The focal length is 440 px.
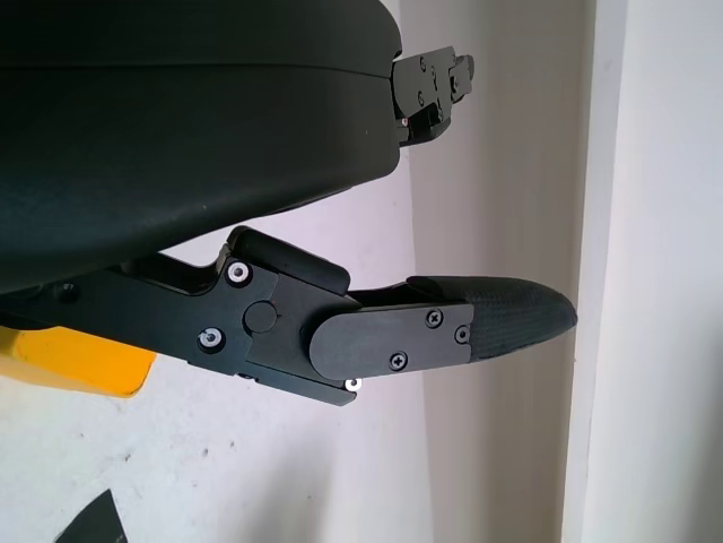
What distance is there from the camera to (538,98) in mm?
460

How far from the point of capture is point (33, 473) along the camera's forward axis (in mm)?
157

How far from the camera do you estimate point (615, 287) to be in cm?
48.4

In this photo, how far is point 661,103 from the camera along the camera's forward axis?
16.91 inches

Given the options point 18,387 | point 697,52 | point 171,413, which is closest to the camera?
point 18,387

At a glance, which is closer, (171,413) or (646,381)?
(171,413)

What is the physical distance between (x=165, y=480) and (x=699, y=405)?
0.555 m

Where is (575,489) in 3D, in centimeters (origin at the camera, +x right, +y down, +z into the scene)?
(27.2, 27.8, 55.3)

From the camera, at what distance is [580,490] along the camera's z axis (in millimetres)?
552

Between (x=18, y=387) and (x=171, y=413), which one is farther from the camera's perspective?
(x=171, y=413)

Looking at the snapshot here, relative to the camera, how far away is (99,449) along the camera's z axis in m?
0.185

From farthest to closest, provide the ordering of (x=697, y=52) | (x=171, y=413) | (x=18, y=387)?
1. (x=697, y=52)
2. (x=171, y=413)
3. (x=18, y=387)

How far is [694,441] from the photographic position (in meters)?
0.508

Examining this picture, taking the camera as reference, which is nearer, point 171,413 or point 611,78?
point 171,413

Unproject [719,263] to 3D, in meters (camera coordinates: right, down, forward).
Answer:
(0.368, -0.005, 0.450)

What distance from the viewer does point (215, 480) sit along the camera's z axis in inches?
10.33

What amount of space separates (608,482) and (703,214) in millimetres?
345

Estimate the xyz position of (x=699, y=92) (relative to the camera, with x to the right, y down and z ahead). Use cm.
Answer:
(32.5, -16.8, 42.0)

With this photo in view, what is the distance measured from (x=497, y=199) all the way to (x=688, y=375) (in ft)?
0.943

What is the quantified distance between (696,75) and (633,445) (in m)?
0.412

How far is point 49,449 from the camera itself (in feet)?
0.534

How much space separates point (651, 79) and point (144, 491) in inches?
20.83

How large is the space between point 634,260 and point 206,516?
466 millimetres
